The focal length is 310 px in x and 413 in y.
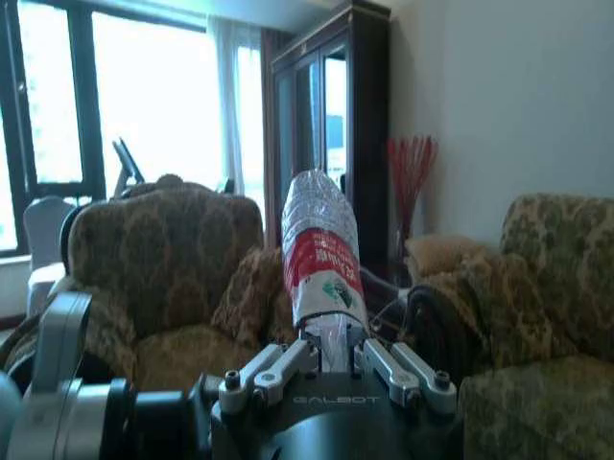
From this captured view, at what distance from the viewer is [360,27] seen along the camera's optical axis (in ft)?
8.45

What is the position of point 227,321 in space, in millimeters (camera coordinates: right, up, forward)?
(-415, -330, 1583)

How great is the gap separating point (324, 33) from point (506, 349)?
8.109ft

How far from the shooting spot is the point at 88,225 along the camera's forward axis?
151.4 cm

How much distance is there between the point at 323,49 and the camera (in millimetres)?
2927

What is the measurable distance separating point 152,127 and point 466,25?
3195mm

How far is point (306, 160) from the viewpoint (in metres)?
3.30

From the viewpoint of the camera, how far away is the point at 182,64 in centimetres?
363.4

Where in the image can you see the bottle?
[323, 264]

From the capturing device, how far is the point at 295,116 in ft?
11.51

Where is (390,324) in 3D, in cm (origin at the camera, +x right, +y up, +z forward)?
(46.9, -38.8, 179.8)

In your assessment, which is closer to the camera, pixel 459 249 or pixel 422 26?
pixel 459 249

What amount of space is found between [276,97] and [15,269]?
119.50 inches

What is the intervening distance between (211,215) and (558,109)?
6.660 feet

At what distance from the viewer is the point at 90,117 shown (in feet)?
10.66

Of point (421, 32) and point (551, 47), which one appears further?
point (421, 32)

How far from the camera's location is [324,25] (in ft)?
9.42

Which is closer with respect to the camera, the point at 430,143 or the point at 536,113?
the point at 536,113
